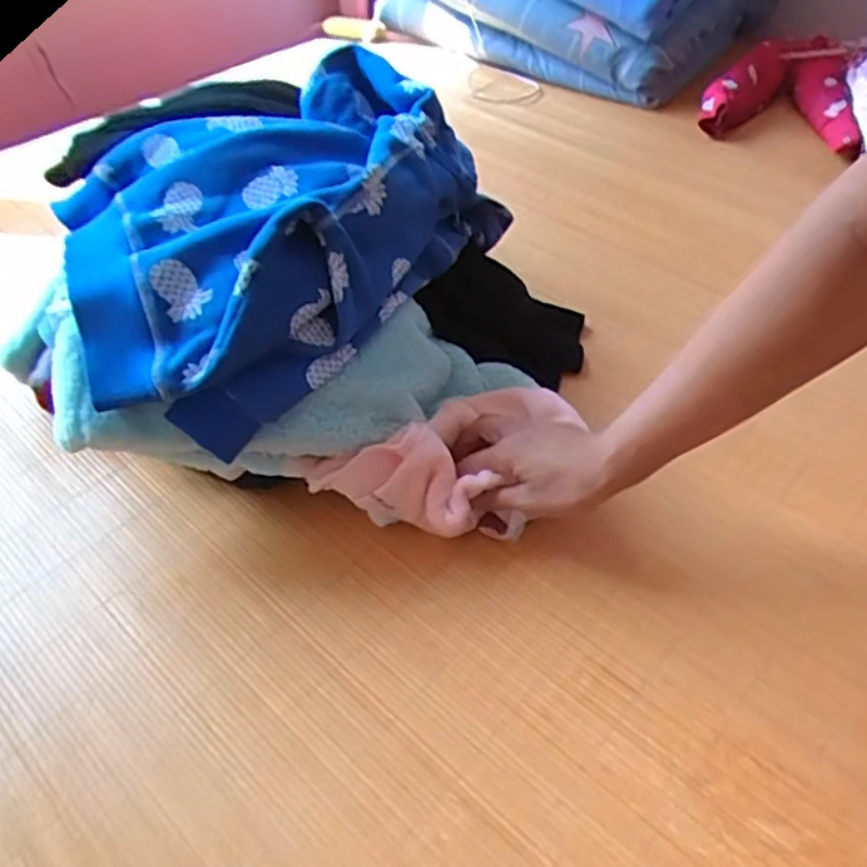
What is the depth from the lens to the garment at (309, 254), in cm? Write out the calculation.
Edge pixels: (86, 382), (436, 95)
Physical span across the line of sight ≈ 39.2 cm
Apparent span = √((436 - 86)² + (382 - 95)²) = 453 px
Focal length ≈ 730 px
Distance from the camera = focal length × physical span / apparent span = 730 × 39.2 / 453 = 63.2 cm
